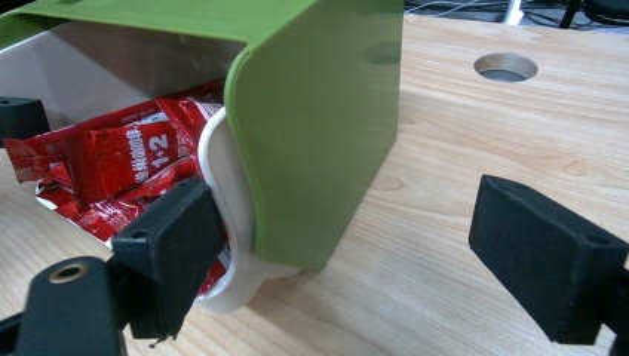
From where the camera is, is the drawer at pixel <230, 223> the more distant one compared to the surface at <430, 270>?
no
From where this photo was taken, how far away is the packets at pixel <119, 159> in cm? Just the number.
15.1
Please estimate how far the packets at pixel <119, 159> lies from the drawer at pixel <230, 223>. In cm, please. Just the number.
9.1
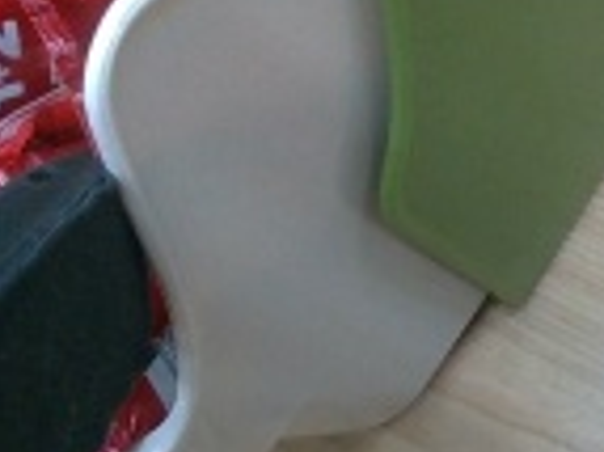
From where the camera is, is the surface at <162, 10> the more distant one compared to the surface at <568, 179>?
no
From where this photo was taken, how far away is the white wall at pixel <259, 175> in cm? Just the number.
9.5
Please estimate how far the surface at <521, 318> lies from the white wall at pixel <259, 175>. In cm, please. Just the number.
10.8
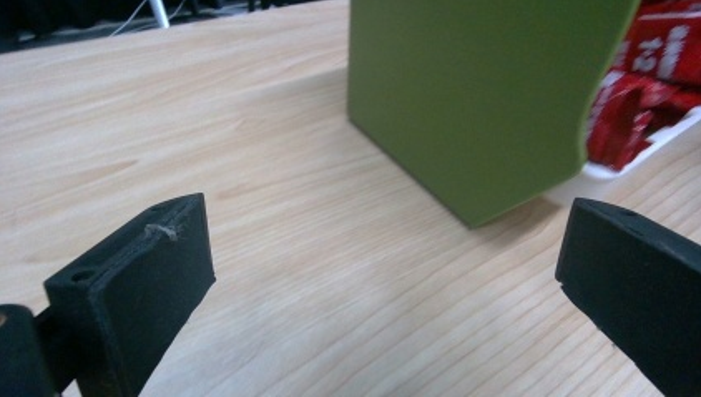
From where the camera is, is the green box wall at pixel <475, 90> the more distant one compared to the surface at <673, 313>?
yes
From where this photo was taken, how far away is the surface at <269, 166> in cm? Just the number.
21.9
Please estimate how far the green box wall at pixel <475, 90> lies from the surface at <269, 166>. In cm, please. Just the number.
12.5
